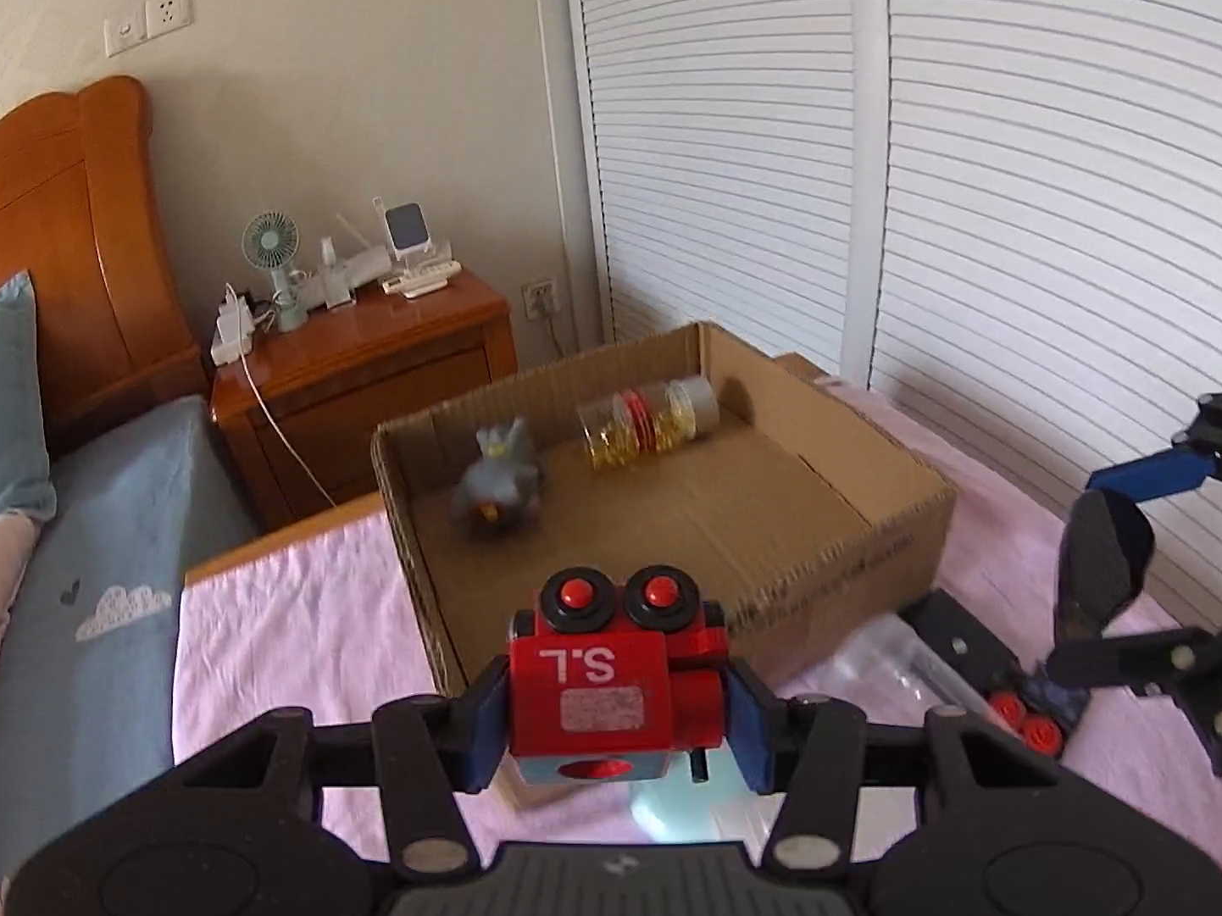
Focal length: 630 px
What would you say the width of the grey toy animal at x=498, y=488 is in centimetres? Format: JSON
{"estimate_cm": 4.2}
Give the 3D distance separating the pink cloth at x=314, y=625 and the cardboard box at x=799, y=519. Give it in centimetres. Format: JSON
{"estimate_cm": 29.9}
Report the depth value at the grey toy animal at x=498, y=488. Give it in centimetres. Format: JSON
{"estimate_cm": 34.9}
